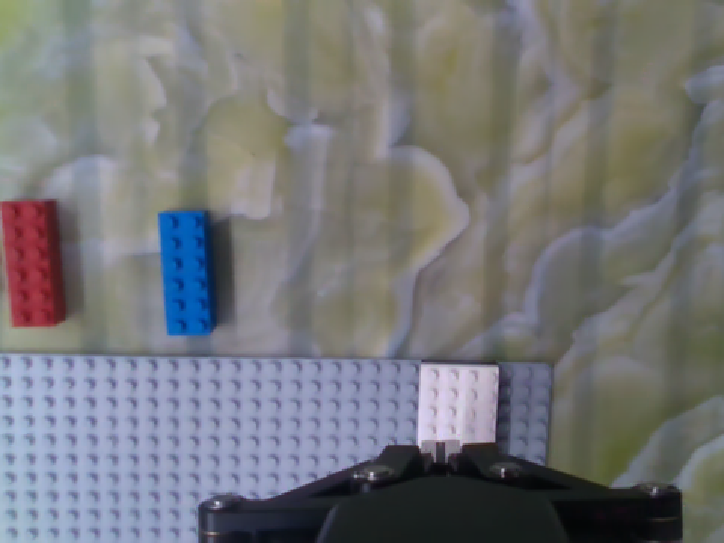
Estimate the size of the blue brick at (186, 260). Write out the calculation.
Actual size ≈ 4.7 cm
Opposite edges: (184, 212), (191, 335)
Size in the image = √((191 - 184)² + (335 - 212)²) = 123 px
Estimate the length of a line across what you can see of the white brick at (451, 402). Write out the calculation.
Actual size ≈ 3.2 cm
Opposite edges: (420, 402), (497, 404)
Size in the image = √((497 - 420)² + (404 - 402)²) = 77 px
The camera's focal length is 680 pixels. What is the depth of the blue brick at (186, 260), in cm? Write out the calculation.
Distance = focal length · actual size / size in the image = 680 · 4.7 / 123 = 26.0 cm
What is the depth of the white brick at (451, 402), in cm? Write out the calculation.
Distance = focal length · actual size / size in the image = 680 · 3.2 / 77 = 28.3 cm
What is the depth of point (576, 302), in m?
0.285
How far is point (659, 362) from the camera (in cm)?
29.3
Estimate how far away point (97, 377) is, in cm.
27.0
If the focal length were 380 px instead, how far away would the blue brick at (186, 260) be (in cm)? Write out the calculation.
Distance = focal length · actual size / size in the image = 380 · 4.7 / 123 = 14.5 cm
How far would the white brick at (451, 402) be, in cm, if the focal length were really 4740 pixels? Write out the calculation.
Distance = focal length · actual size / size in the image = 4740 · 3.2 / 77 = 197.0 cm
